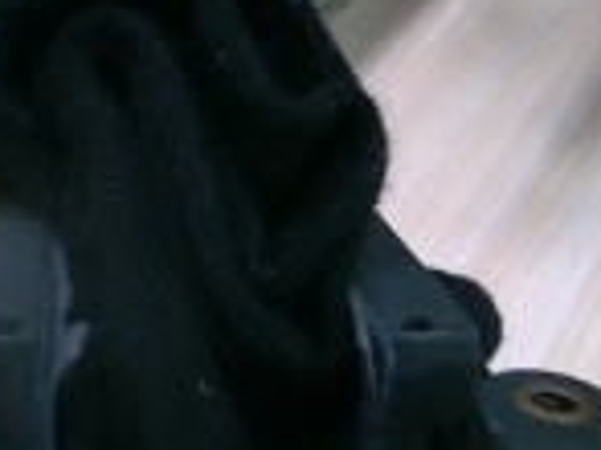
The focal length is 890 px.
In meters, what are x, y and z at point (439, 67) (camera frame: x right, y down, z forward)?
(0.047, -0.057, 0.340)

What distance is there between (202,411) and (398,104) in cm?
25.6

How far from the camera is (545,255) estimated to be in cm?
30.5

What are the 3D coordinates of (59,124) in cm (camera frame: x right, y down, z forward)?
(-2.3, -1.0, 8.2)

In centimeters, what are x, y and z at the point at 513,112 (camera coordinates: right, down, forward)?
(7.2, -4.0, 34.0)

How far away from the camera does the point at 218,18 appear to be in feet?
0.266

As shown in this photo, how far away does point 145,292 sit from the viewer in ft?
0.247

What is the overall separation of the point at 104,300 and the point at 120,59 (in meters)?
0.023

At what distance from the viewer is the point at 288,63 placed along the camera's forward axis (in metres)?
0.088

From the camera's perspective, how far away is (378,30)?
1.114 ft

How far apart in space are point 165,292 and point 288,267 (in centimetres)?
1.2

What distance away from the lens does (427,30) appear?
35.0cm

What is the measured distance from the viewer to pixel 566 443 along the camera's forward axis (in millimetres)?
71

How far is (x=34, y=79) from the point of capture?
3.27 inches

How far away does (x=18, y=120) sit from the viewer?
0.082 m

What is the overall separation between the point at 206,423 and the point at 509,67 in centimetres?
30.3
